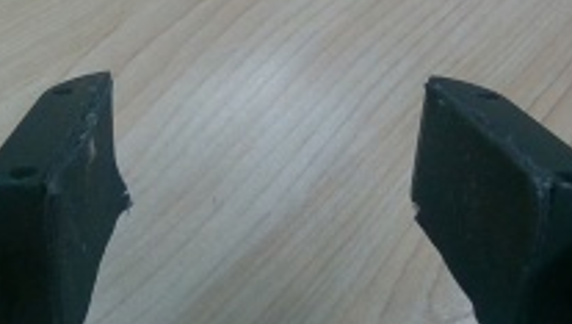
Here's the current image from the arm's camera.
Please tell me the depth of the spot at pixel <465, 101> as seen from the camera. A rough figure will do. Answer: 10 cm
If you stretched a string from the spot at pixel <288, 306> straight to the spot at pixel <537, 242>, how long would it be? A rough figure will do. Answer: 8 cm
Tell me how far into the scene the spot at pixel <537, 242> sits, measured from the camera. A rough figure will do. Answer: 8 cm
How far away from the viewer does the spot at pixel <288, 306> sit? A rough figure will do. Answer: 15 cm
